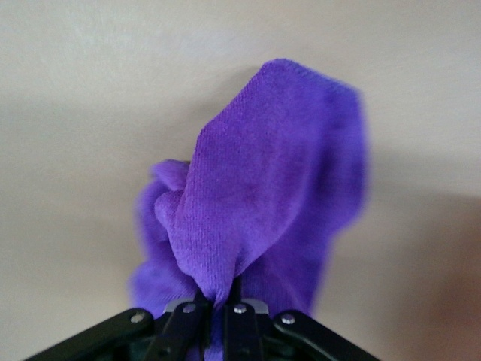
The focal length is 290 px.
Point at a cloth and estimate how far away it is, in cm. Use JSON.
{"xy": [273, 180], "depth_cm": 17.0}
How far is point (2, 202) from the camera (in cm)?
20.2
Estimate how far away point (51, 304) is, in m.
0.222
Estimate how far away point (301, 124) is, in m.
0.171
